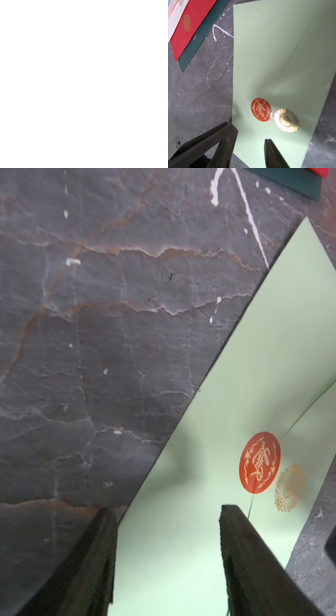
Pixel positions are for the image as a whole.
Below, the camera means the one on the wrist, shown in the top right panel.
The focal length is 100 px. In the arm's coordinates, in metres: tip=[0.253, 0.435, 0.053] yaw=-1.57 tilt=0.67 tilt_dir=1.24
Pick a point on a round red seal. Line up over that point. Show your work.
Round red seal: pixel (261, 109)
Going straight down, the gripper lands at: (268, 122)
Error right in the picture ≈ -0.011 m
Error up in the picture ≈ 0.014 m
Picture right, in the arm's axes = (cos(yaw), sin(yaw)) = (cos(-1.57), sin(-1.57)) = (0.001, -1.000)
Picture up, in the arm's axes = (-sin(yaw), cos(yaw)) = (1.000, 0.001)
Move = error right * picture right + error up * picture up = -0.011 * (0.001, -1.000) + 0.014 * (1.000, 0.001) = (0.014, 0.011) m
Target = tip + move = (0.253, 0.435) + (0.014, 0.011) = (0.267, 0.446) m
Length of the move = sqrt(0.014^2 + 0.011^2) = 0.018 m
Lined up before the move (within 0.02 m)? 0.018 < 0.02, so yes
